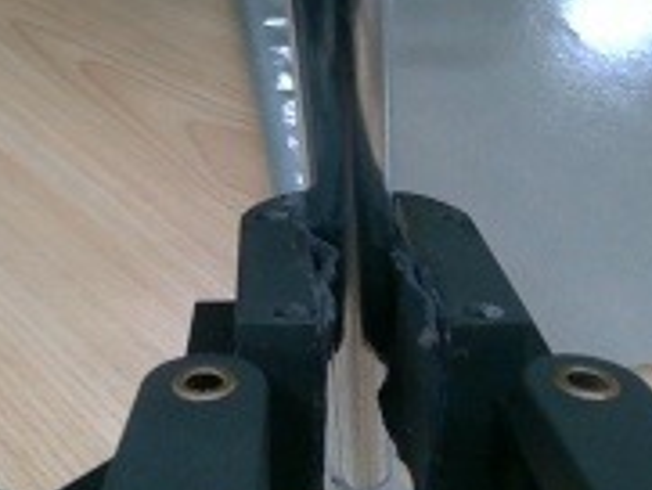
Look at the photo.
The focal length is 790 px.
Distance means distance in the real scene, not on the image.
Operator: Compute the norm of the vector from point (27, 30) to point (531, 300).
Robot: 217 millimeters
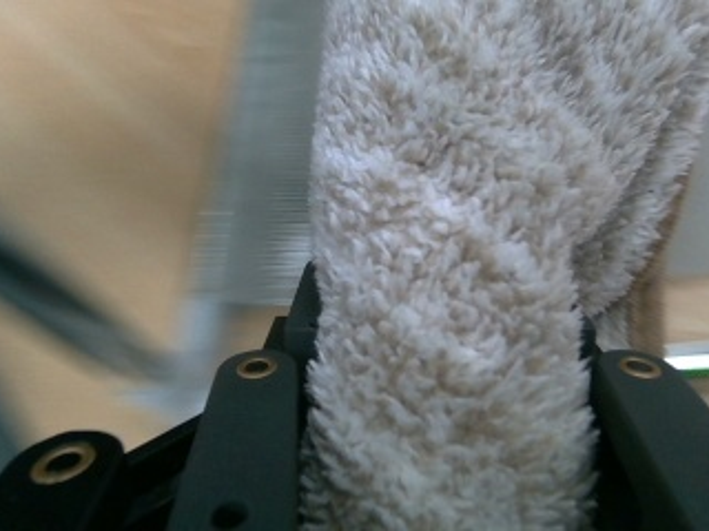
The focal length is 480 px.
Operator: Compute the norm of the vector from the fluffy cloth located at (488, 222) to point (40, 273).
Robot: 151 millimeters
